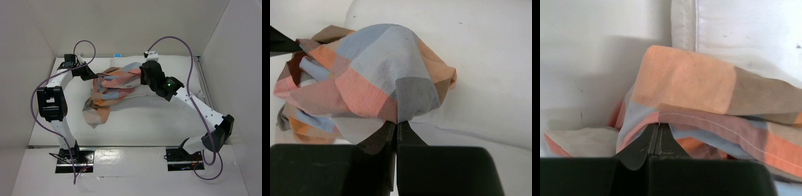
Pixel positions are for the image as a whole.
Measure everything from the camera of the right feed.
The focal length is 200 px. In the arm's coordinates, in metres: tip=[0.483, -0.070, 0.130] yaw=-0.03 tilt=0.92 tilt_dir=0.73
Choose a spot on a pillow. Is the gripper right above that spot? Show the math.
Pillow: pixel (746, 17)
Where the gripper would land: (632, 115)
Offset right in the picture ≈ 0.098 m
Offset up in the picture ≈ 0.083 m
Picture right, in the arm's axes = (cos(yaw), sin(yaw)) = (cos(-0.03), sin(-0.03)) = (1.000, -0.030)
Picture up, in the arm's axes = (-sin(yaw), cos(yaw)) = (0.030, 1.000)
Move = offset right × picture right + offset up × picture up = 0.098 × (1.000, -0.030) + 0.083 × (0.030, 1.000) = (0.100, 0.080) m
Target = tip + move = (0.483, -0.070) + (0.100, 0.080) = (0.583, 0.010) m
Length of the move = √(0.100² + 0.080²) = 0.128 m
Lined up (within 0.02 m)? 0.128 ≥ 0.02, so no
